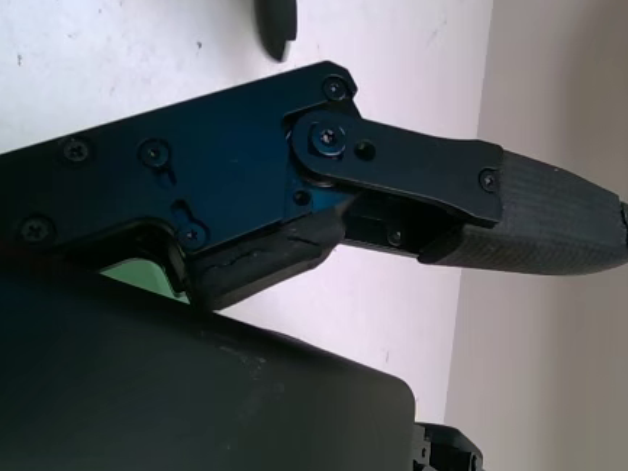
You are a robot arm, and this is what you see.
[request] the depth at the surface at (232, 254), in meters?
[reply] 0.085 meters
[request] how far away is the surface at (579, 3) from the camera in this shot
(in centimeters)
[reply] 106.8 centimeters
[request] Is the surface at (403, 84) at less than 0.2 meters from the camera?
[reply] No
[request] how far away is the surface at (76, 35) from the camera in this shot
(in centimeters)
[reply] 22.5 centimeters
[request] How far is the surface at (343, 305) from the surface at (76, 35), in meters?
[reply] 0.271 meters
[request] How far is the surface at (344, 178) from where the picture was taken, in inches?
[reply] 3.4 inches
